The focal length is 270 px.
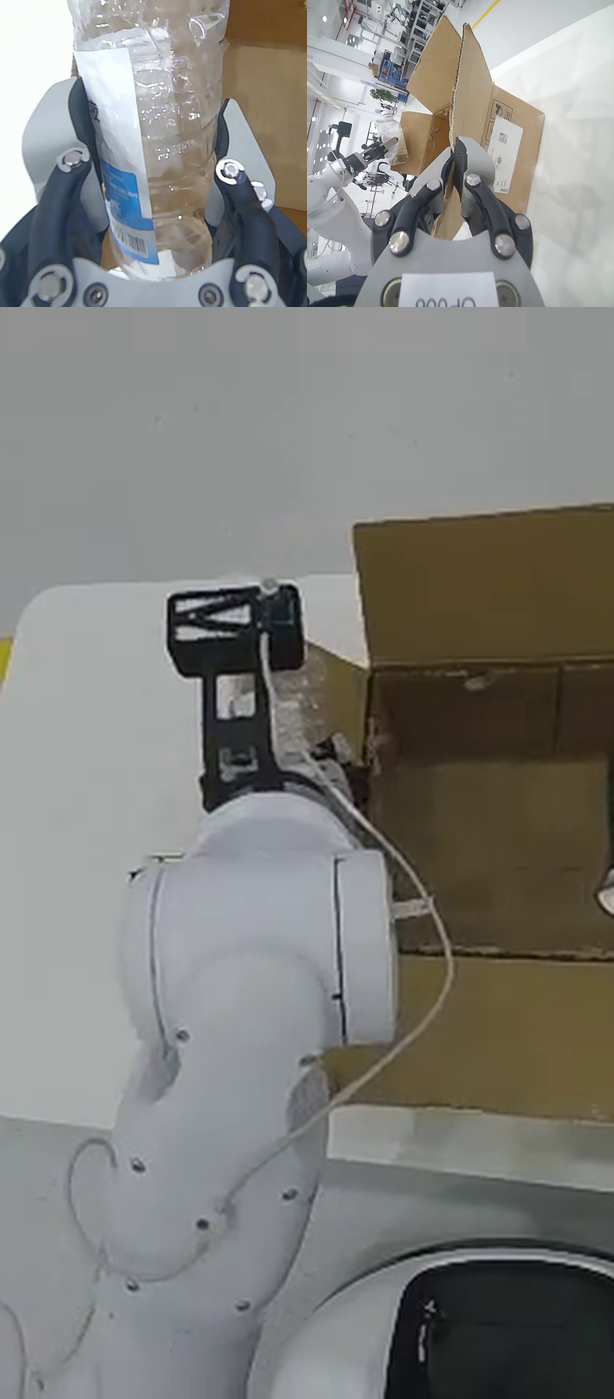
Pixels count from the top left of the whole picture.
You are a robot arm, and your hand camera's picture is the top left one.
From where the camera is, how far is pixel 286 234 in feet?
0.28

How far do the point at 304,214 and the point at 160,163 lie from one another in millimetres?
330

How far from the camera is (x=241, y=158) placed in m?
0.10

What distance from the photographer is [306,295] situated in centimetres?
7.0

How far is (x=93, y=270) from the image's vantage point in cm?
6.8

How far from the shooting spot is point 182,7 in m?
0.08

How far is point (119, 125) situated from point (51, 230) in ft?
0.14

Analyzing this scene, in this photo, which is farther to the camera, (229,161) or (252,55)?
(252,55)

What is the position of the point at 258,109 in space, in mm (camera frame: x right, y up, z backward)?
(143, 60, -362)

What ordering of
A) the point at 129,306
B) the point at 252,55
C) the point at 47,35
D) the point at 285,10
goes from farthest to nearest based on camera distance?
the point at 47,35, the point at 252,55, the point at 285,10, the point at 129,306

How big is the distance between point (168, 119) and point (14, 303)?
0.221 ft

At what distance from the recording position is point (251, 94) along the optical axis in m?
0.36

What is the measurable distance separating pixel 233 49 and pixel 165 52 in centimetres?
30.9

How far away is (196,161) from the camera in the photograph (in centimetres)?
11.3

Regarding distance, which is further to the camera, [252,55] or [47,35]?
[47,35]

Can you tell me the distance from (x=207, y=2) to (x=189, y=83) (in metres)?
0.03

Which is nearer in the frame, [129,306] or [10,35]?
[129,306]

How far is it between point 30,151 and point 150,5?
6.5 centimetres

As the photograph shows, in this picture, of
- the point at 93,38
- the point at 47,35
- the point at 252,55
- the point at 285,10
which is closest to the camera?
the point at 93,38

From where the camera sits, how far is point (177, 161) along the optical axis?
0.354 feet

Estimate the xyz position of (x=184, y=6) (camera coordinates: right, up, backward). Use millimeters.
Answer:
(10, 49, -84)

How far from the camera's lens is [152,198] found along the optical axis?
0.12 meters

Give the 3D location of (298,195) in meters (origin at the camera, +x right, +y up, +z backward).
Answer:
(0.194, -0.056, -0.371)
